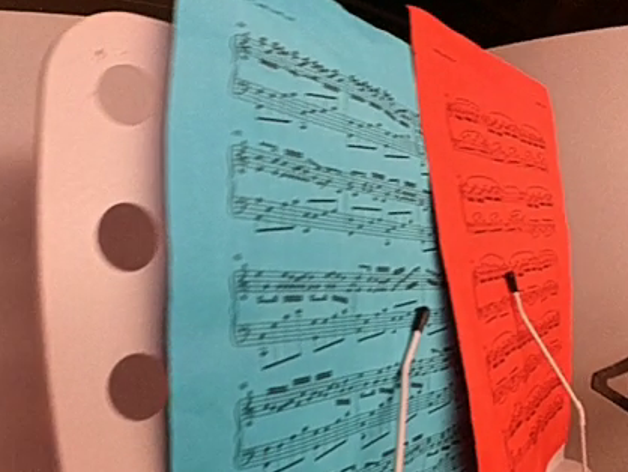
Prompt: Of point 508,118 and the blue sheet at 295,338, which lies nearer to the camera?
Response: The blue sheet at 295,338 is nearer the lens.

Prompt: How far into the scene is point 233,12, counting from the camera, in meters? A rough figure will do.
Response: 0.17m.

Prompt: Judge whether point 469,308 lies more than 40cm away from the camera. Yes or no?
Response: No

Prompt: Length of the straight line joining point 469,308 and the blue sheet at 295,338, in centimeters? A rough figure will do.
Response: 12cm or so.

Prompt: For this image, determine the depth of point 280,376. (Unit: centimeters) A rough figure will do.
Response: Its depth is about 18cm.

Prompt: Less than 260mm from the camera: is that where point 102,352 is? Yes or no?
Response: Yes

